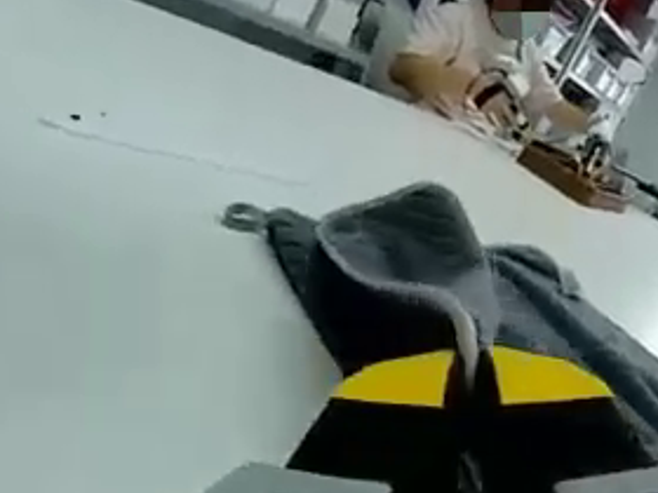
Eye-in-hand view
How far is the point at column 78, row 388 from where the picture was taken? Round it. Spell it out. Eighteen centimetres
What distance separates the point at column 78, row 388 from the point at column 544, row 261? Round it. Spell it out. Forty-nine centimetres
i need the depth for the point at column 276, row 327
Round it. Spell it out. Twenty-eight centimetres
